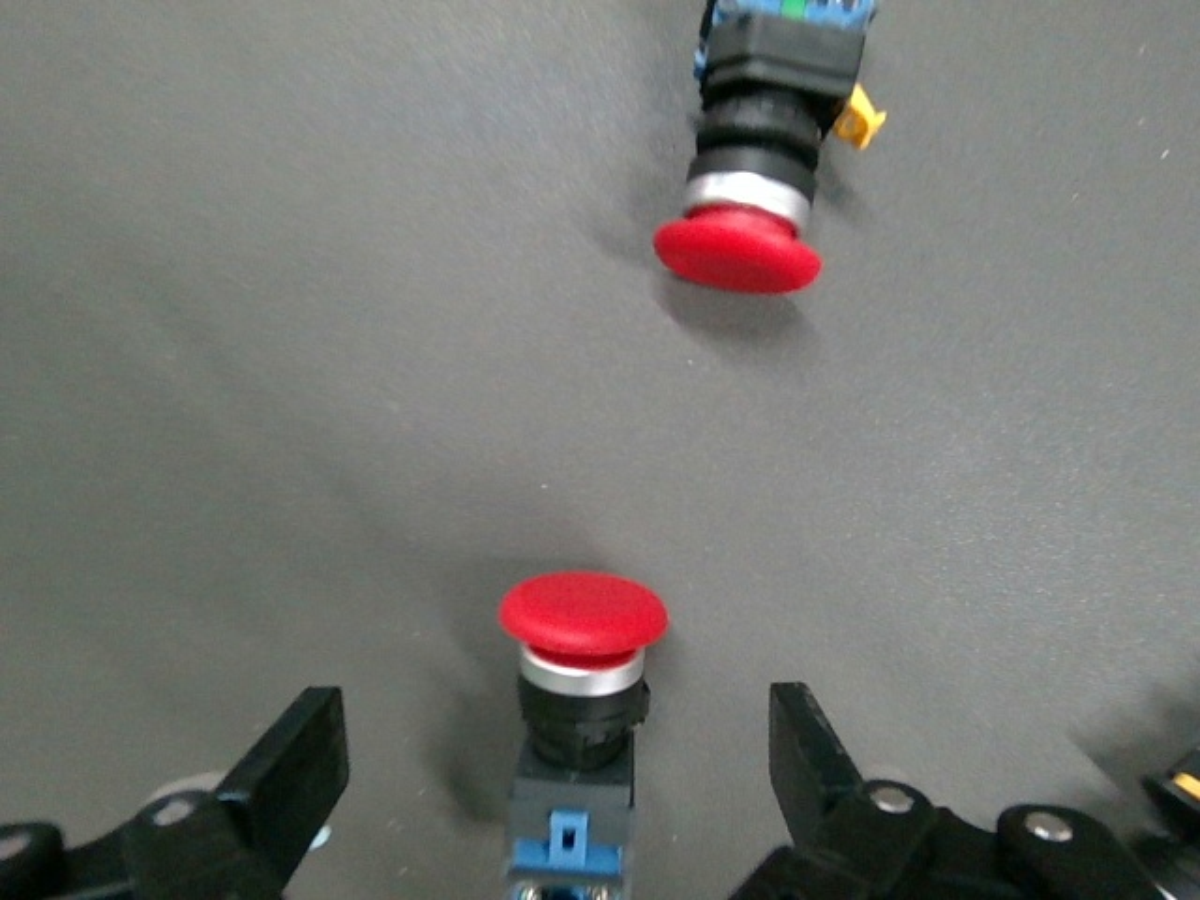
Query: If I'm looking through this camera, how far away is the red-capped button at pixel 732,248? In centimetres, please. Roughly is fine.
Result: ~16 centimetres.
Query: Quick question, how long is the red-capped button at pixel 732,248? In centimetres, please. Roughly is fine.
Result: ~4 centimetres.
